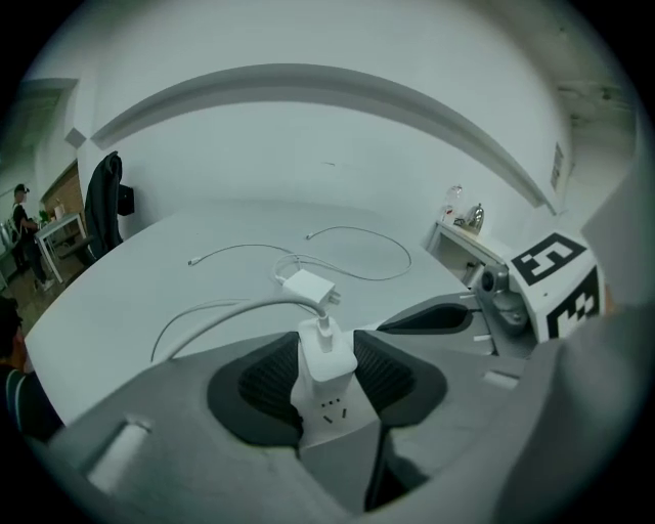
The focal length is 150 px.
Q1. Distance between the boxy white charger near (328, 356) and pixel (318, 128) please
[centimeters]
A1. 104.3 cm.

